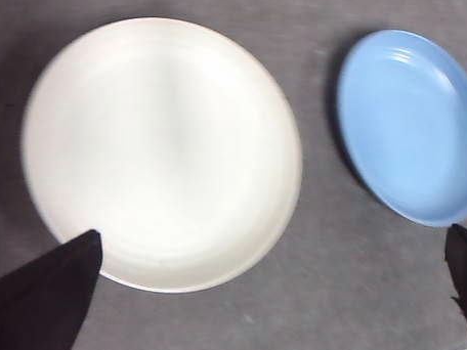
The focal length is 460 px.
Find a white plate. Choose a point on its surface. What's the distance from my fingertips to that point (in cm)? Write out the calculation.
Where the fingertips would meet: at (279, 240), depth ≈ 12.3 cm
White plate: at (161, 152), depth ≈ 35.6 cm
Forward = object depth - fingertip depth = 35.6 - 12.3 = 23.3 cm
Right of the fingertips ≈ -8.9 cm
Down from the fingertips ≈ -1.1 cm
Distance = √(forward² + right² + down²) = √(23.3² + (-8.9)² + (-1.1)²) = 25.0 cm
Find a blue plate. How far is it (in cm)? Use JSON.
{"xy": [414, 127], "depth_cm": 48.9}
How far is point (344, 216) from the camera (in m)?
0.424
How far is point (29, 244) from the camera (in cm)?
30.1
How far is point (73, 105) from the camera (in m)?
0.332
